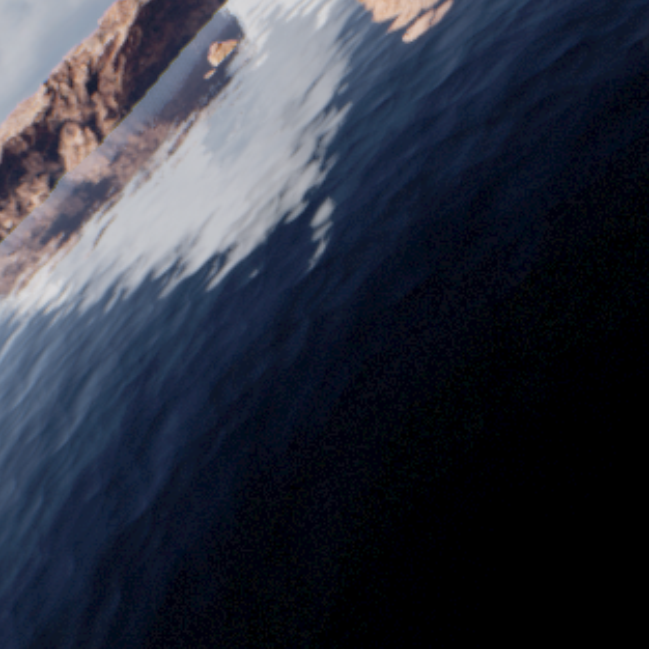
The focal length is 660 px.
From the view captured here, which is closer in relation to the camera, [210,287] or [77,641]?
[77,641]

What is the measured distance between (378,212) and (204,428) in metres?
19.1

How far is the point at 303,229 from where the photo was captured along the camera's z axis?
180 ft

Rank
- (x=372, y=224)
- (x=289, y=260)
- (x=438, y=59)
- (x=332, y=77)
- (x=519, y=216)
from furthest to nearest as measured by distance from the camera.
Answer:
(x=332, y=77)
(x=438, y=59)
(x=289, y=260)
(x=372, y=224)
(x=519, y=216)

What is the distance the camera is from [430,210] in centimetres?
4292

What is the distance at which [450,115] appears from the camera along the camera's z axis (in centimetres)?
4971

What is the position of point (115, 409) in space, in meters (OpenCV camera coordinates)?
(-16.93, 7.28, 57.89)

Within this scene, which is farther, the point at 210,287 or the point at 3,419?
the point at 3,419

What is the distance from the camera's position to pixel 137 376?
59.1m

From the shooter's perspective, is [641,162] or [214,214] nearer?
[641,162]

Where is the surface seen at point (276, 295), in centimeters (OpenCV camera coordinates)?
(-322, -200, 5058)

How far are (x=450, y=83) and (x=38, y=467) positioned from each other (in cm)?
4770

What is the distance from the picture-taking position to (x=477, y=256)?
3625 centimetres

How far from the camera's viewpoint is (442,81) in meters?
54.6

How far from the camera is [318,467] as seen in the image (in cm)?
3423

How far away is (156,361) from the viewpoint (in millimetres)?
58455

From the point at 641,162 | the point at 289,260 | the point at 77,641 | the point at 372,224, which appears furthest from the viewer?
the point at 289,260

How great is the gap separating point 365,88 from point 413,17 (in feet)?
35.0

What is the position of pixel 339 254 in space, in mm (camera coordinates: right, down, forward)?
(1294, -4862, 47873)

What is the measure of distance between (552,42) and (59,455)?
5114 cm

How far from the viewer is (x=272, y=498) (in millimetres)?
35238

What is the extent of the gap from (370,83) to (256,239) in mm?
19612

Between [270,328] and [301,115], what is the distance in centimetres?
3525
